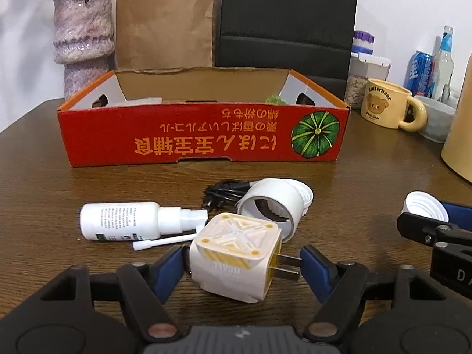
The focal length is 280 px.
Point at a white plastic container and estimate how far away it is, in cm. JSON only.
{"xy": [103, 222], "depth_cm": 17.6}
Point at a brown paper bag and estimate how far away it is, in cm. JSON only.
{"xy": [164, 11], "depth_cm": 44.0}
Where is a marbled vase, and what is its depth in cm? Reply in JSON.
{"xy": [82, 16], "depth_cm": 37.1}
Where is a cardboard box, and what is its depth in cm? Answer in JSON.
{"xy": [131, 117], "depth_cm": 25.5}
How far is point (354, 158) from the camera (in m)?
0.34
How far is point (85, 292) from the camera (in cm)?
7.3
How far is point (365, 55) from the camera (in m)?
0.47
